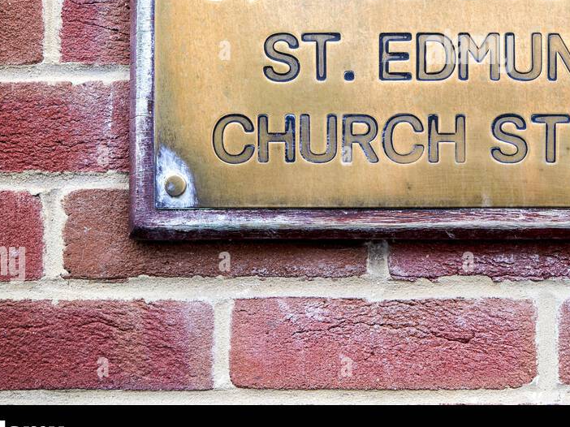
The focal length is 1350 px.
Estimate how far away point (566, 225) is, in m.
0.95
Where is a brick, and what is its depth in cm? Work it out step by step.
Location: (383, 344)
Edge pixels: (231, 344), (533, 342)
Apparent size = sqrt((533 - 231)^2 + (344 - 342)^2) = 302 px
True size: about 21.5 cm
Depth = focal length * true size / apparent size = 1350 * 21.5 / 302 = 96.1 cm
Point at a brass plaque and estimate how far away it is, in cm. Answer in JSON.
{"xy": [468, 55], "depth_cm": 95.0}
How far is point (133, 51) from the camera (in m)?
0.94
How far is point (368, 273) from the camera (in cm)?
96.2
